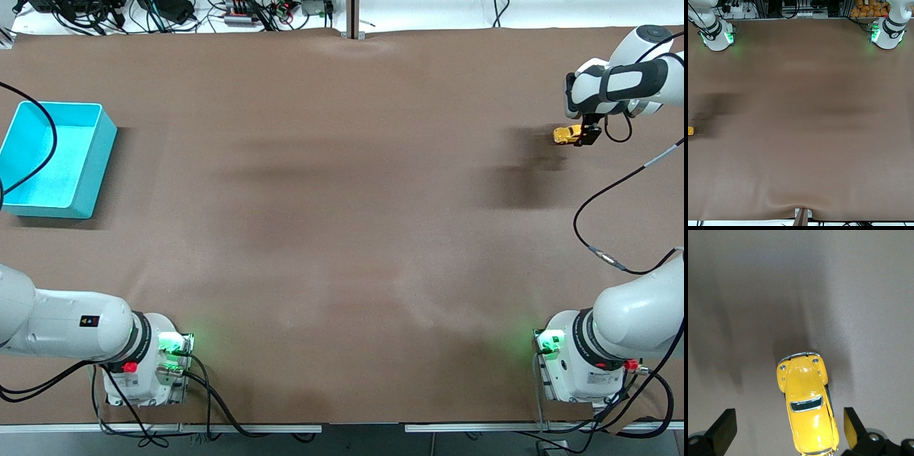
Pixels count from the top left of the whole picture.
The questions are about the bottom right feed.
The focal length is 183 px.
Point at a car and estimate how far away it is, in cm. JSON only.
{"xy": [808, 411], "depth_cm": 14.3}
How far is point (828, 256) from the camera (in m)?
0.16
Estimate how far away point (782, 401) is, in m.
0.18
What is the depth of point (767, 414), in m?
0.19
